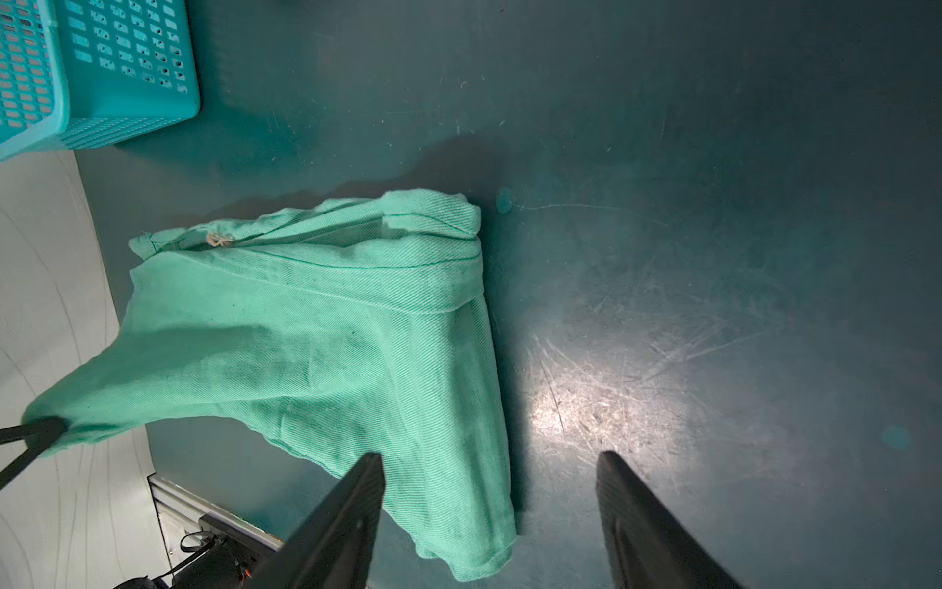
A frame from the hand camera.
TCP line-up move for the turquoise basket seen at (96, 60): left: 0.307 metres, then up: 0.123 metres
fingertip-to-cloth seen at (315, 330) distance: 0.219 metres
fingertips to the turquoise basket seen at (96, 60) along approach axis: 0.249 metres
